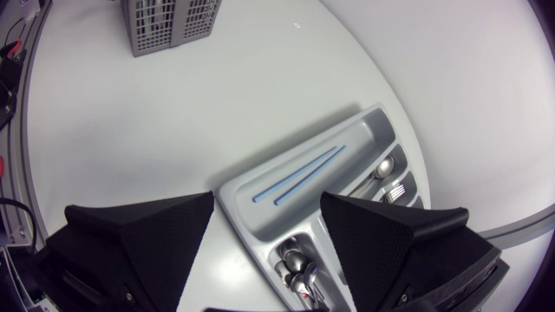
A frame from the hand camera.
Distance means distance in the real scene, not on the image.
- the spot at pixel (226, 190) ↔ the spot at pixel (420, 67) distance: 65.1 cm
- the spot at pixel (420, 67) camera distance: 45.2 cm
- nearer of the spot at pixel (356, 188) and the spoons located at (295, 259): the spoons located at (295, 259)
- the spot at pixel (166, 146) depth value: 22.1 cm
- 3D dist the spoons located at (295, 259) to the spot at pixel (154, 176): 20.5 cm
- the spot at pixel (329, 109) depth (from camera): 36.5 cm
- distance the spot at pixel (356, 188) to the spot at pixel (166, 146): 30.8 cm
